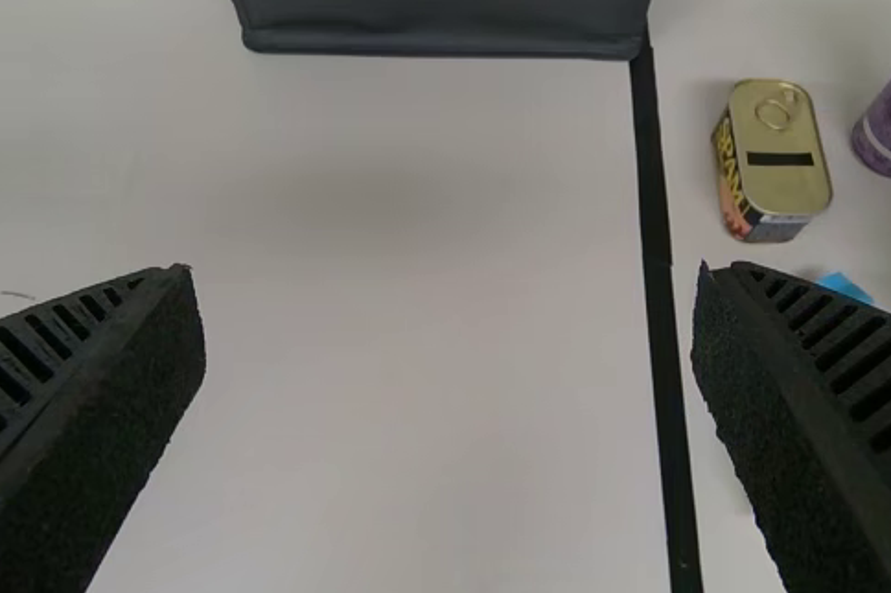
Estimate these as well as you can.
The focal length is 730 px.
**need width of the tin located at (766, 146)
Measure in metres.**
approx. 0.06m

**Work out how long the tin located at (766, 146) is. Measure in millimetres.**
approx. 110mm

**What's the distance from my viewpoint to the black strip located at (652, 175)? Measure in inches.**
approx. 20in

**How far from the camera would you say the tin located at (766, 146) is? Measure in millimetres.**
approx. 460mm

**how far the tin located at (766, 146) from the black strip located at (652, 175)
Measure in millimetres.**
approx. 79mm

